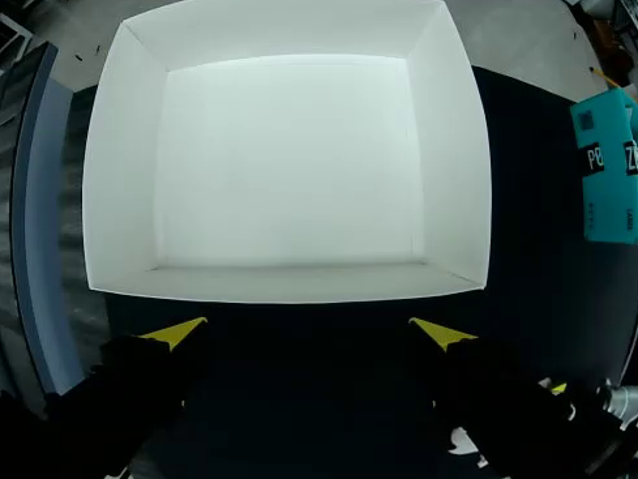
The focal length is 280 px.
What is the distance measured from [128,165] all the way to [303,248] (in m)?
0.244

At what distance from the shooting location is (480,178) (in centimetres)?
21.7

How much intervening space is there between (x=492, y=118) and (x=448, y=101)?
173 millimetres

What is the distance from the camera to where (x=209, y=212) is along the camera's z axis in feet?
1.108

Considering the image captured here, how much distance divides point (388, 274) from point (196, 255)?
0.798 feet

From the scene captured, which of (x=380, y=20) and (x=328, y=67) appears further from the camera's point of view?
(x=328, y=67)

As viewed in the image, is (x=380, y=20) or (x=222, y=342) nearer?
(x=380, y=20)

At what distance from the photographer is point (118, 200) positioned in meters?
0.247

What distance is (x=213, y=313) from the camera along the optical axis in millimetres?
349

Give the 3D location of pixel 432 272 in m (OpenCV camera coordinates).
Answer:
(0.129, 0.039, 0.295)

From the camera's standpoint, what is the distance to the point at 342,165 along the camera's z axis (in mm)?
342

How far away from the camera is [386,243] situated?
0.352 meters

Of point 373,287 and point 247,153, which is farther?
point 247,153

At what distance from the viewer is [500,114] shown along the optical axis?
34.8cm

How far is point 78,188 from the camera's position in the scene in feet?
1.067

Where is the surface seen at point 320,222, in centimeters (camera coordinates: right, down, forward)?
(0.2, -2.1, 34.6)

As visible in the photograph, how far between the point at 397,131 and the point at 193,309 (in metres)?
0.371

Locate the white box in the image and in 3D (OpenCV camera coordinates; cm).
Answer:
[287, 281], at (-3.2, 4.3, 28.0)
